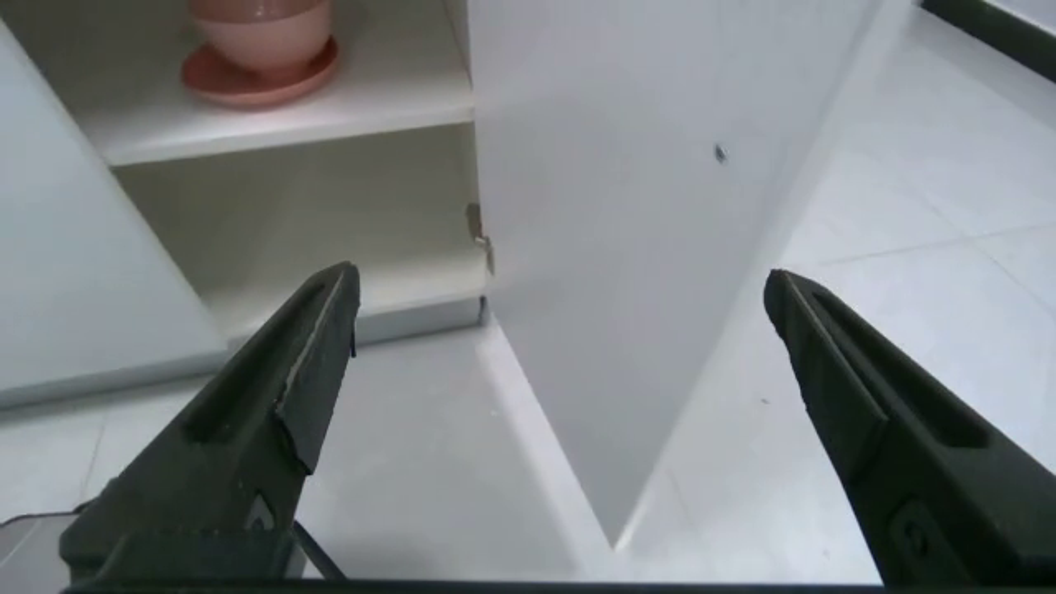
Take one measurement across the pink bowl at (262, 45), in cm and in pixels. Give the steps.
Physical size ≈ 11.7 cm
Opposite edges: (218, 52), (329, 35)
Size in the image = √((329 − 218)² + (52 − 35)²) = 112 px
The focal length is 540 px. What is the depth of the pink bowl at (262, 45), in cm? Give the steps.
Distance from the camera = focal length × physical size / size in the image = 540 × 11.7 / 112 = 56.4 cm
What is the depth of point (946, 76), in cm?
145.2
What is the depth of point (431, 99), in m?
0.60
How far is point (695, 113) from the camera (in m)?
0.27
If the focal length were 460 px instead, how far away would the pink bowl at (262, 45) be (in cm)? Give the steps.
Distance from the camera = focal length × physical size / size in the image = 460 × 11.7 / 112 = 48.1 cm
